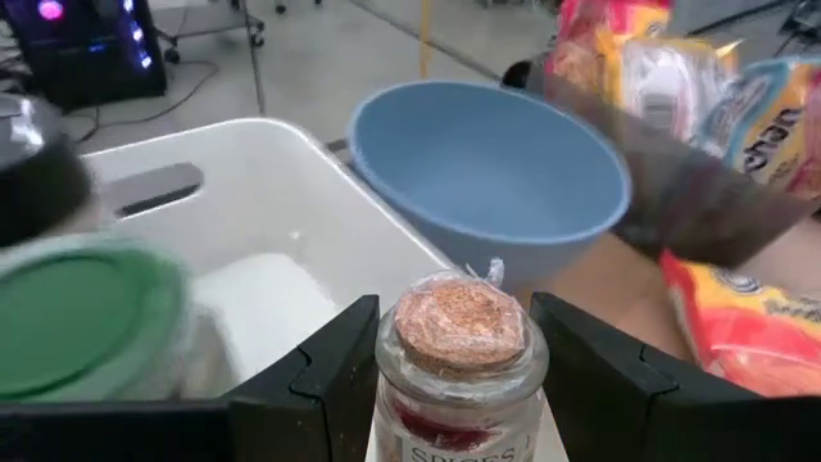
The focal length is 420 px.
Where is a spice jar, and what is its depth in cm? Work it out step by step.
Location: (459, 340)
Edges: (380, 367), (547, 367)
Size in pixels = 547 - 380 = 167 px
Physical size ≈ 3.5 cm
Depth = focal length * physical size / size in pixels = 420 * 3.5 / 167 = 8.8 cm
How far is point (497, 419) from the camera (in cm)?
8.3
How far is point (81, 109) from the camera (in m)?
1.80
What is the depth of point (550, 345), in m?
0.09
